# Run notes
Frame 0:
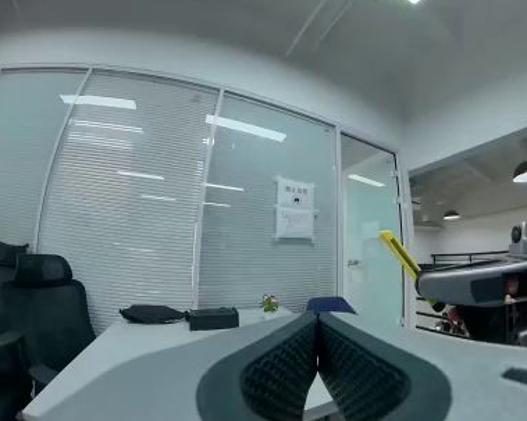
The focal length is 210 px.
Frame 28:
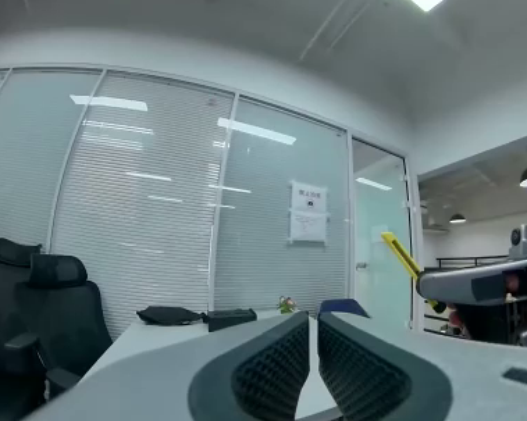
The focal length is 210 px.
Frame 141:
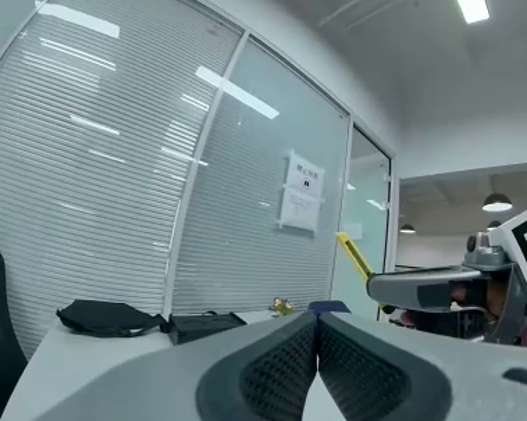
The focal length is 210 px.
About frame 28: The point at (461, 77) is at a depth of 144 cm.
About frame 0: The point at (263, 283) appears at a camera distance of 140 cm.
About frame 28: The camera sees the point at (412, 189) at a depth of 198 cm.
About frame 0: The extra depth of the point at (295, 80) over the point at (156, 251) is 53 cm.
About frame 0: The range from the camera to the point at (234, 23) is 170 cm.
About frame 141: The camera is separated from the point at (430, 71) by 184 cm.
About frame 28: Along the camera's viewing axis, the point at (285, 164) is 159 cm out.
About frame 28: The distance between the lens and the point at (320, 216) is 158 cm.
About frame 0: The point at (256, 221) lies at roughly 147 cm from the camera.
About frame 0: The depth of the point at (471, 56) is 122 cm.
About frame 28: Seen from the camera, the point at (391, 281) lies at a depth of 174 cm.
